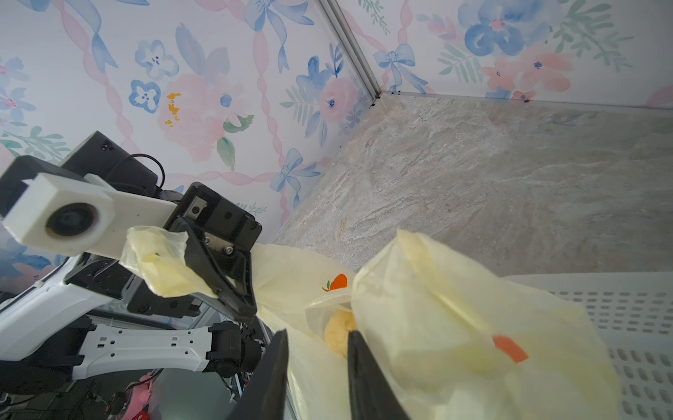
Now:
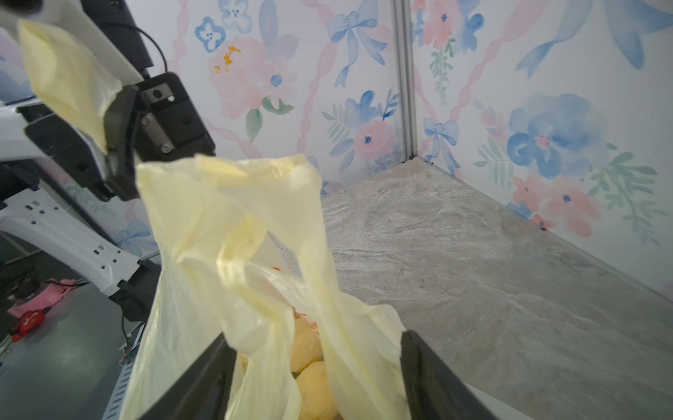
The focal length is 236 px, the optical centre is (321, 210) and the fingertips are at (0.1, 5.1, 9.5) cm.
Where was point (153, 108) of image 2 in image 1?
[201, 225]
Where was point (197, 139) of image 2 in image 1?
[244, 223]
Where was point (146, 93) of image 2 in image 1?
[188, 215]
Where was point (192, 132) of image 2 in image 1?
[236, 220]
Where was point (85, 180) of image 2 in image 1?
[177, 309]
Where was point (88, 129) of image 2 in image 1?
[196, 288]
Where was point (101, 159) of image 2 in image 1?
[215, 302]
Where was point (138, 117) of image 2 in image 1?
[205, 245]
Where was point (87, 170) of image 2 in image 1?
[178, 305]
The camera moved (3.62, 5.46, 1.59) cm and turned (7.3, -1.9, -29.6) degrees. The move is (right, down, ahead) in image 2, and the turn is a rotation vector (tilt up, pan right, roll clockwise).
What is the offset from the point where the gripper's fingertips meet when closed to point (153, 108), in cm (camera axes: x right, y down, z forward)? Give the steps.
Match in image 1: (201, 225)
Lens distortion: small, but non-square pixels can throw off triangulation
Estimated depth ≈ 18.1 cm
Right of the camera ≈ -12.9 cm
Down from the camera ≈ -7.3 cm
Offset = (right, down, depth) - fingertips = (-12.9, -7.3, 18.1) - (0.1, 5.1, 9.5) = (-13.0, -12.4, 8.6) cm
Would closing now pinch that exact spot? no
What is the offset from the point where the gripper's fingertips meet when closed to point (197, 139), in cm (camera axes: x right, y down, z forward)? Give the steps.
Match in image 1: (244, 223)
Lens distortion: small, but non-square pixels can throw off triangulation
Estimated depth ≈ 19.9 cm
Right of the camera ≈ -10.5 cm
Down from the camera ≈ -5.6 cm
Offset = (right, down, depth) - fingertips = (-10.5, -5.6, 19.9) - (0.1, 5.1, 9.5) = (-10.6, -10.7, 10.4) cm
Would closing now pinch that exact spot? no
